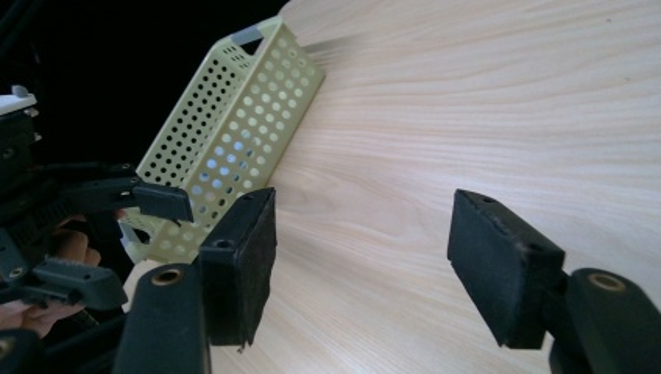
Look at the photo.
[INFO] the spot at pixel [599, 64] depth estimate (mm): 193
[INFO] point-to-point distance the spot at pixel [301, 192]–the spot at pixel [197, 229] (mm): 113
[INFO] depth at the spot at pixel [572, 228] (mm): 168
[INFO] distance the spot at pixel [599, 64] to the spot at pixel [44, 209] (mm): 346
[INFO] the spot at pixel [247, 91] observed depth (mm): 347
